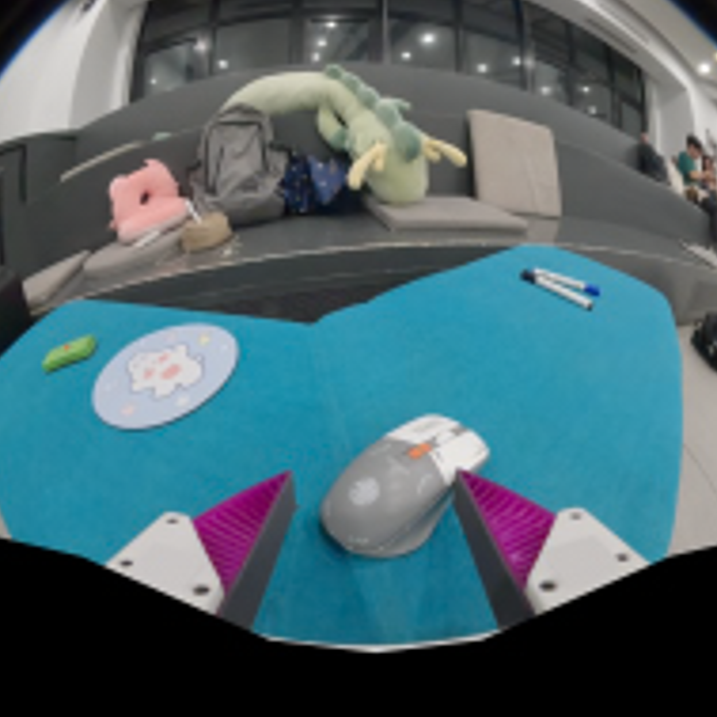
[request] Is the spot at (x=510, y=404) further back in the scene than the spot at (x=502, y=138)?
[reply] nope
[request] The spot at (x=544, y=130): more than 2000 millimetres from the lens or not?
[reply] nope
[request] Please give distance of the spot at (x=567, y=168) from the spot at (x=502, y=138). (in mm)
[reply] 461 millimetres
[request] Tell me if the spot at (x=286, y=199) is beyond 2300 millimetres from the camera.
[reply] nope
